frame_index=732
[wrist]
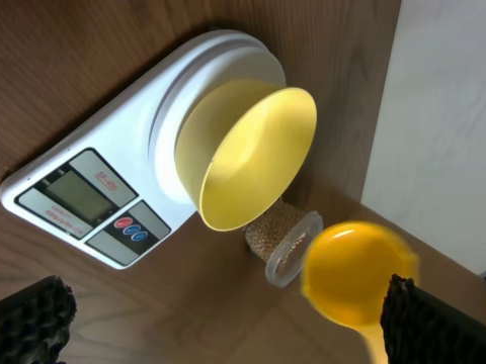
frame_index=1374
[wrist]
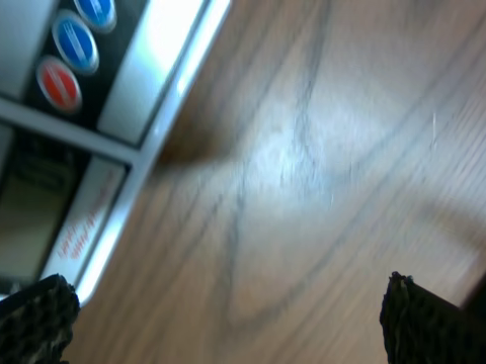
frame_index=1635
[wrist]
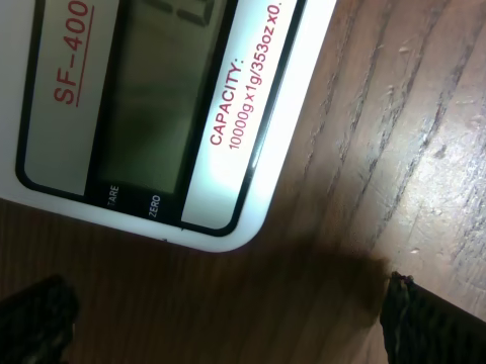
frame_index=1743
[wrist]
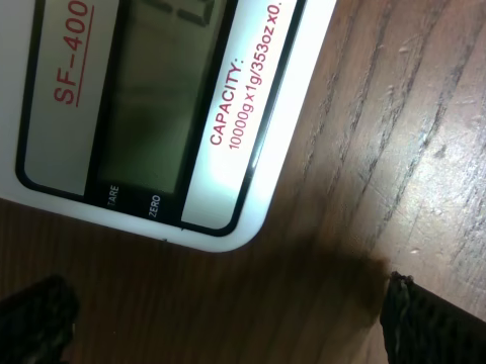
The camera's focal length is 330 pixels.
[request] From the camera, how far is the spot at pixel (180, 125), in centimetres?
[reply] About 7.8 centimetres from the camera.
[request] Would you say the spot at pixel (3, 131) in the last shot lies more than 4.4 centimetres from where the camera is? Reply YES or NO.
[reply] YES
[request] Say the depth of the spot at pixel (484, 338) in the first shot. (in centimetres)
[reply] About 6.4 centimetres from the camera.
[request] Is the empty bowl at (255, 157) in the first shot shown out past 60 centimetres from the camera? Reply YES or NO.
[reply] NO
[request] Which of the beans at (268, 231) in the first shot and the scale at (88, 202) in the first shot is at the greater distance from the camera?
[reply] The farther one is the beans.
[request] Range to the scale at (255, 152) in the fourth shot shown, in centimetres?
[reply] Depth: 8.0 centimetres.
